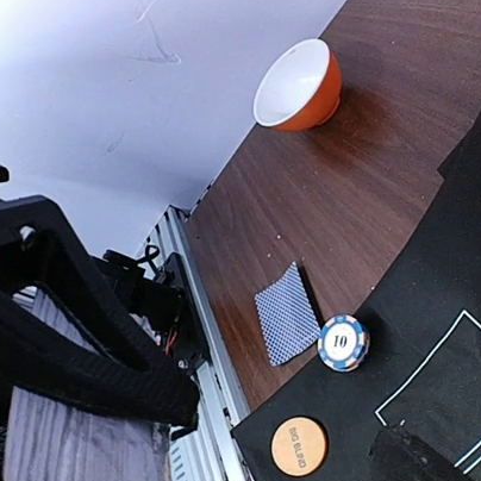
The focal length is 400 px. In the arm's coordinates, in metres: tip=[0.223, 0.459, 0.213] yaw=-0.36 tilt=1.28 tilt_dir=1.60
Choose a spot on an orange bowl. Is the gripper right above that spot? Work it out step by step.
Orange bowl: at (285, 87)
Where the gripper would land: (221, 455)
Error right in the image ≈ -0.053 m, ignoring height (the point only appears right of the landing spot because of the viewpoint)
Error up in the image ≈ 0.410 m
Image right, in the arm's axes = (cos(yaw), sin(yaw)) = (cos(-0.36), sin(-0.36)) = (0.936, -0.352)
Image up, in the arm's axes = (-sin(yaw), cos(yaw)) = (0.352, 0.936)
Move = error right · image right + error up · image up = -0.053 · (0.936, -0.352) + 0.410 · (0.352, 0.936) = (0.095, 0.402) m
Target = tip + move = (0.223, 0.459) + (0.095, 0.402) = (0.318, 0.861) m
Distance to move = √(0.095² + 0.402²) = 0.413 m
Lined up (within 0.02 m)? 0.413 ≥ 0.02, so no
